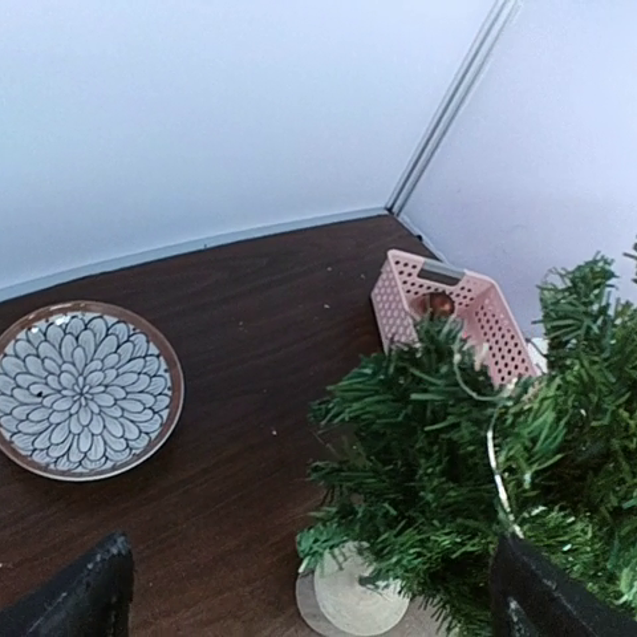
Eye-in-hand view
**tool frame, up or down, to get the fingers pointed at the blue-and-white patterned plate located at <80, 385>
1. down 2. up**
1

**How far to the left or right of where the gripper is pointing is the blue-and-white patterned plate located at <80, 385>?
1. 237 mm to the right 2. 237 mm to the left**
2

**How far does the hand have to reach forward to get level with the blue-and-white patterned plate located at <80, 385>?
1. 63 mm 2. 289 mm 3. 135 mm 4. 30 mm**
2

